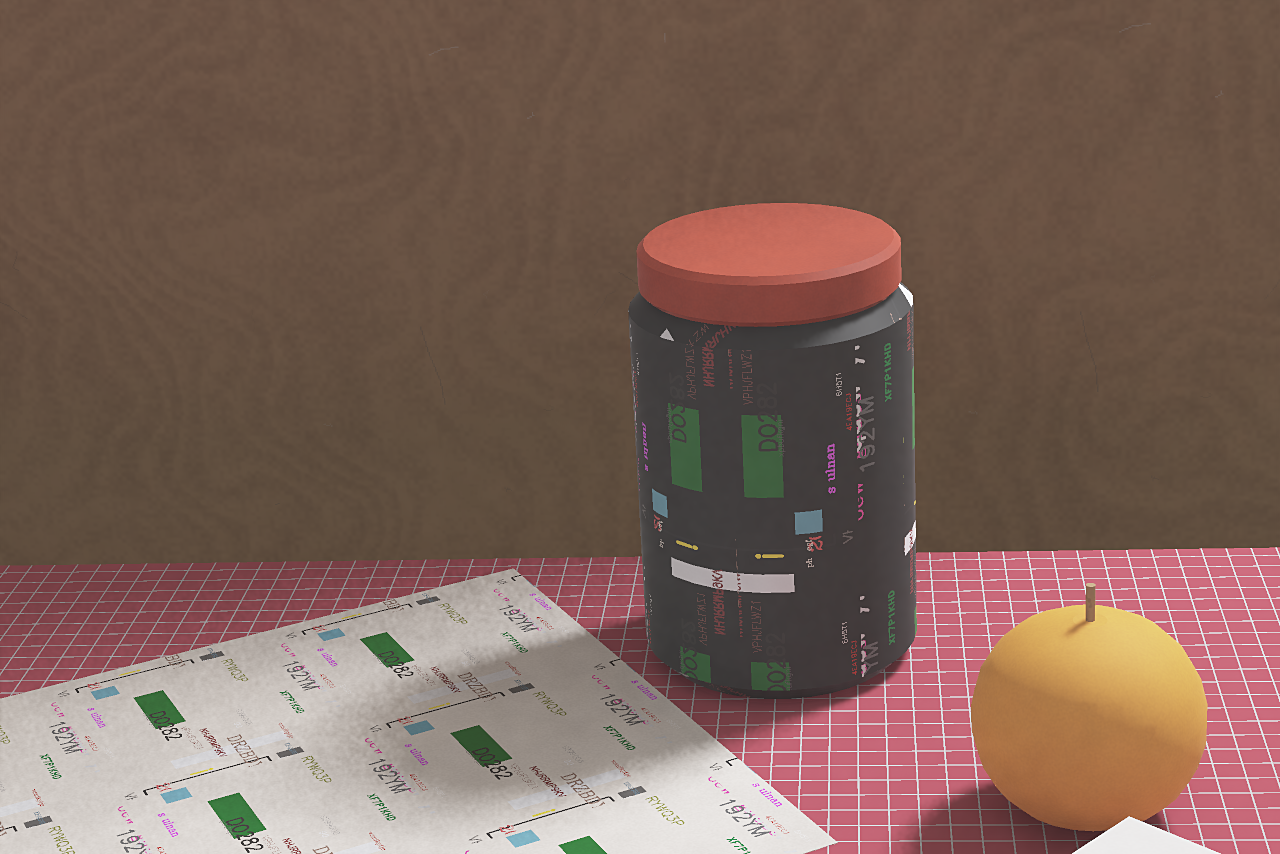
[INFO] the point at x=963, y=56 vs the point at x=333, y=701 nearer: the point at x=333, y=701
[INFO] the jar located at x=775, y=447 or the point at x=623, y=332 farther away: the point at x=623, y=332
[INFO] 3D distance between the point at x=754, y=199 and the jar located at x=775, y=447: 0.228 metres
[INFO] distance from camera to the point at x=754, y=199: 0.899 metres
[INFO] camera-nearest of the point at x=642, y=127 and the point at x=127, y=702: the point at x=127, y=702
